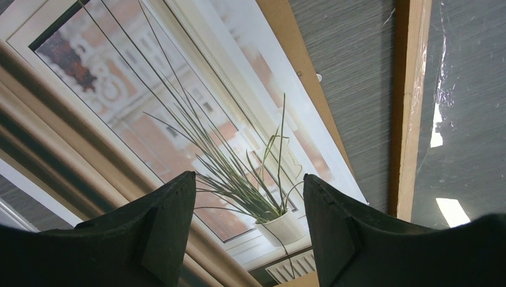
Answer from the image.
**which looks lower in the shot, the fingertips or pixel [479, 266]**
pixel [479, 266]

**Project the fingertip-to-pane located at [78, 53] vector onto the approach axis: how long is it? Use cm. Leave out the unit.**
10.4

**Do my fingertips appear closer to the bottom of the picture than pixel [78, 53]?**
yes

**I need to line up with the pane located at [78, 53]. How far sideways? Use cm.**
left by 13.7

